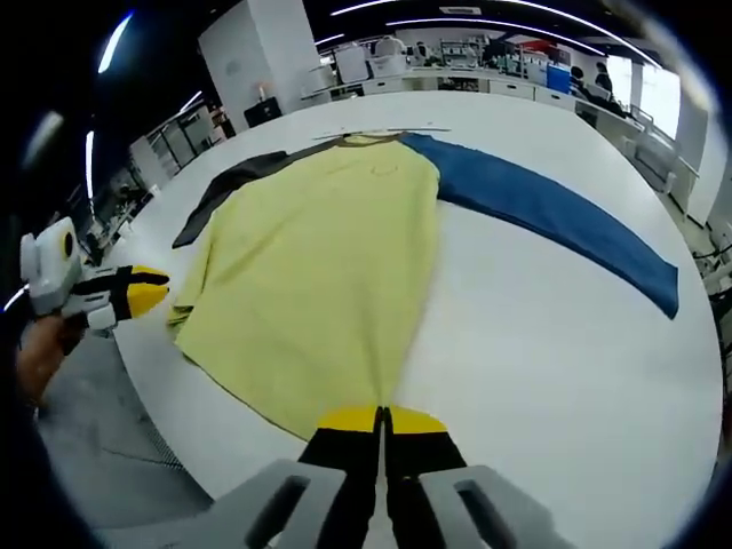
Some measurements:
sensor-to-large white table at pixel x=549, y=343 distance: 0.124 m.
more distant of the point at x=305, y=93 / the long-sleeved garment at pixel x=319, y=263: The point at x=305, y=93.
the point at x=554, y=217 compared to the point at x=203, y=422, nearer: The point at x=203, y=422.
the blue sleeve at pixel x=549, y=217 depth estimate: 0.185 m.
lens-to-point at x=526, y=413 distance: 0.105 m.
